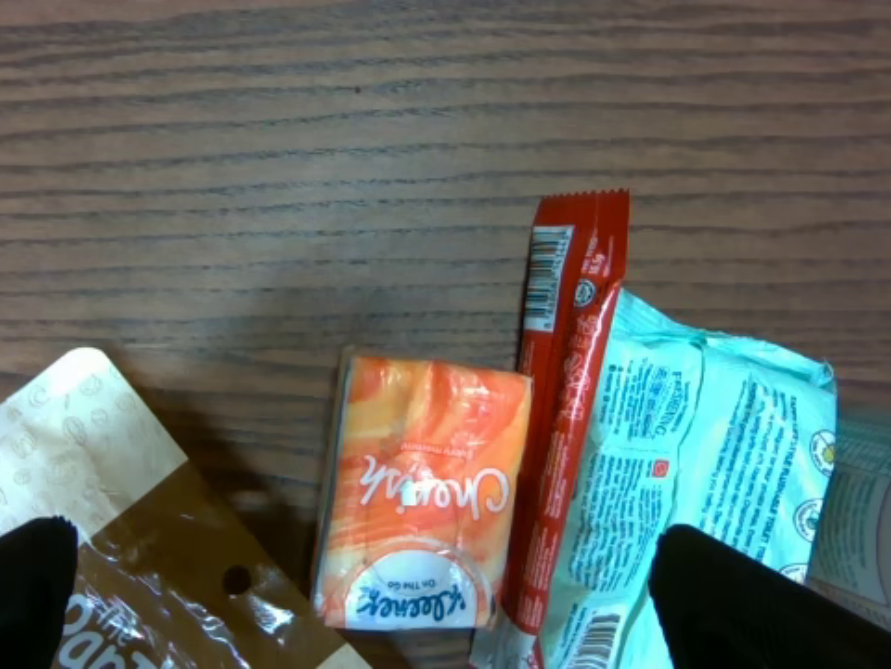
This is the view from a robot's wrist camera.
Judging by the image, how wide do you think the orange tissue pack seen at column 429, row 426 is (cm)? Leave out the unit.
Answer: 5.1
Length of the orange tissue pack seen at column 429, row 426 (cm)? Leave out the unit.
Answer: 7.3
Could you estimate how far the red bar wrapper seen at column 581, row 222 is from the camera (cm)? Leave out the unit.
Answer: 17.3
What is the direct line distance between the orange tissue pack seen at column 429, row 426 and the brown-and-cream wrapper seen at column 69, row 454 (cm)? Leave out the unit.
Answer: 9.7
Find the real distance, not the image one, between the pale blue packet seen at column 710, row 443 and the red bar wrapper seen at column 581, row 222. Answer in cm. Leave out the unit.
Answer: 7.3
